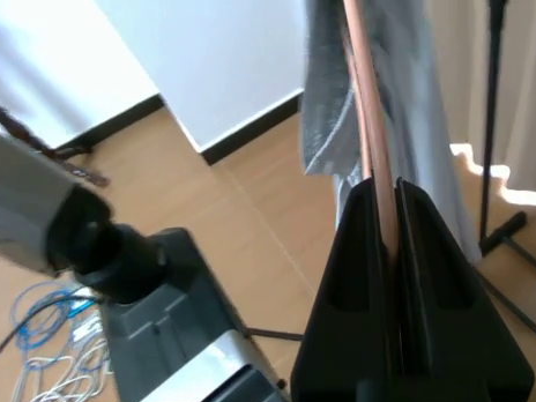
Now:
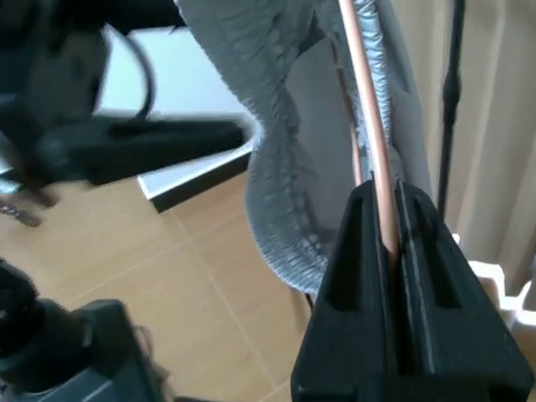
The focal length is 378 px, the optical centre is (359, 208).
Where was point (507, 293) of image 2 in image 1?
out of view
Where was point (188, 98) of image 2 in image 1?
[225, 48]
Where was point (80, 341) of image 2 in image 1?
[155, 261]
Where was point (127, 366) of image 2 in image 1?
[198, 282]
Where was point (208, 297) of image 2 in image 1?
[263, 240]
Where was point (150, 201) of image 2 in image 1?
[201, 155]
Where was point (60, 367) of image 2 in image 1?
[142, 283]
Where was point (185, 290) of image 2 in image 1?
[241, 235]
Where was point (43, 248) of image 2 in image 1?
[113, 206]
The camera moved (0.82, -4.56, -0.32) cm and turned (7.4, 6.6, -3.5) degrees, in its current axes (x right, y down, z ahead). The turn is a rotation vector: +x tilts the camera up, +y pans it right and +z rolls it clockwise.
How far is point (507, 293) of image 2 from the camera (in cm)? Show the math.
Same point in image 1: out of view, so can't triangulate
Depth ≈ 116.6 cm
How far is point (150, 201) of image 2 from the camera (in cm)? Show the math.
Same point in image 1: (201, 155)
Lens distortion: small
Without the rotation = (201, 155) rotated by (-7.4, -6.6, 3.5) degrees = (152, 191)
Parallax in y = 191 − 201 = -10 px
Pixels from centre = 191 − 208 = -17 px
Depth = (focal length × move down − pixels from centre × move ahead) ÷ parallax = (378 × (-4.56) − (-17) × (-0.32)) ÷ (-10) = (-1723.68 − 5.44) ÷ (-10) = -1729.12 ÷ (-10) = 172.9 cm
